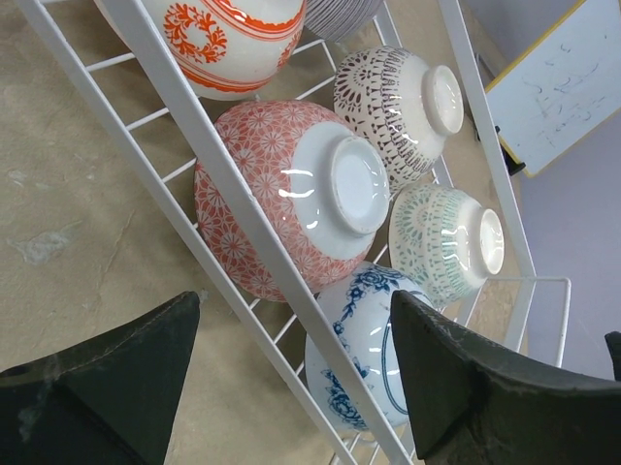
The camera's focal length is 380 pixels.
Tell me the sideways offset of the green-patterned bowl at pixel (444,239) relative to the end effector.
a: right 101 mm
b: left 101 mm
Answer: a
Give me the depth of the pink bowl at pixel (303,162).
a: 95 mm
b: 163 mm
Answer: b
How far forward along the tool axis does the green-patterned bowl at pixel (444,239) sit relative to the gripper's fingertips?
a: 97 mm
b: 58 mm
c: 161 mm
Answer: a
